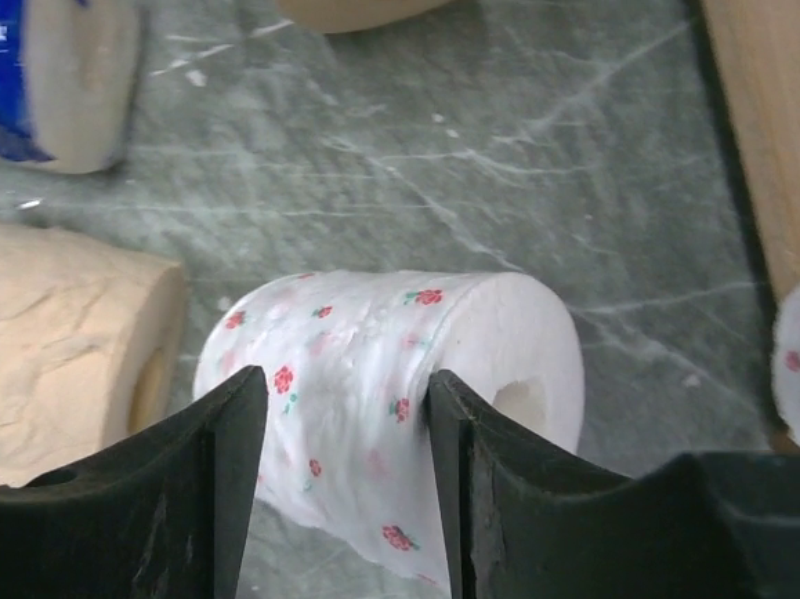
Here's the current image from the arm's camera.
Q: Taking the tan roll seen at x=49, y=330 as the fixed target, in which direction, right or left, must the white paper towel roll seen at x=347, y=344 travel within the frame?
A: left
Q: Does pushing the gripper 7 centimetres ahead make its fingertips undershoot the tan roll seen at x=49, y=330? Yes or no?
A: no
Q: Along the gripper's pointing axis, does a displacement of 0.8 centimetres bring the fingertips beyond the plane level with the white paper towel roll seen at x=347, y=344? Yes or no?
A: no
